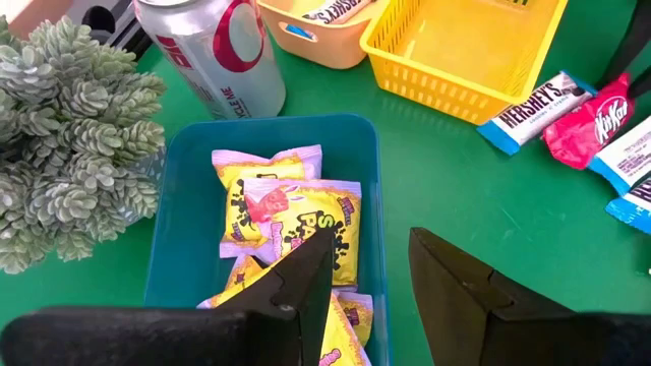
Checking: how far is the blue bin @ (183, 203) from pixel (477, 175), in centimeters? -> ~20.5 cm
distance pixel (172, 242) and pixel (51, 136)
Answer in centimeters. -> ~8.1 cm
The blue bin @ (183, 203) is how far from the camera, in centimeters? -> ~20.2 cm
